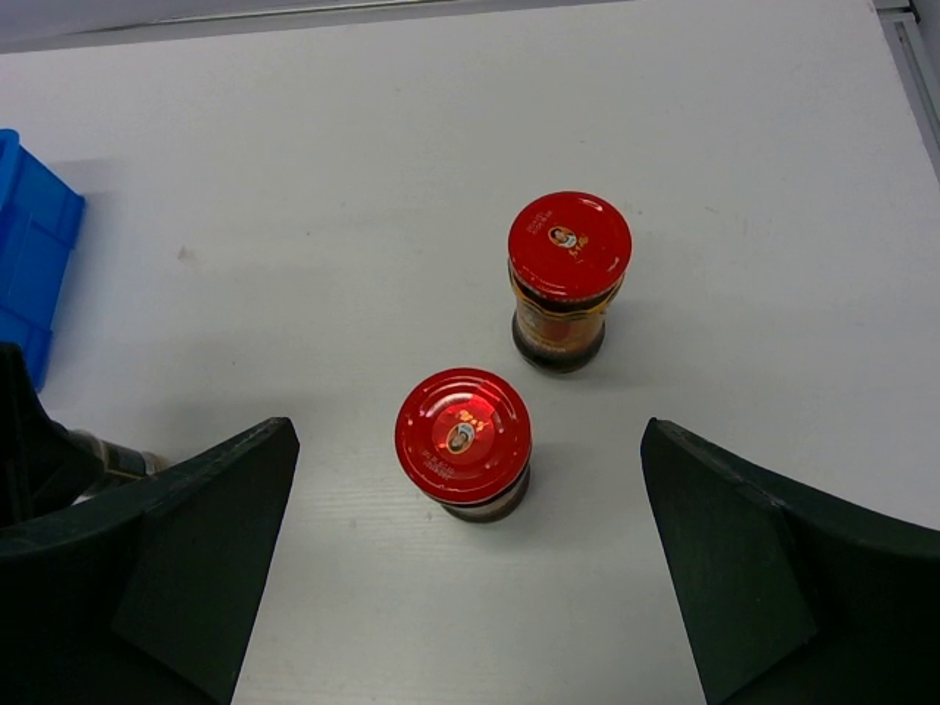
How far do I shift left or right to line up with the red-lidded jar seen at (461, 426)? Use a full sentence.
The left/right displacement of the red-lidded jar seen at (461, 426) relative to the tool tip is 0.2 cm left.
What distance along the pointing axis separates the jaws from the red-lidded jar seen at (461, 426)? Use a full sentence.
Counting only the direction the gripper points, the red-lidded jar seen at (461, 426) is ahead of the jaw tips by 7.2 cm.
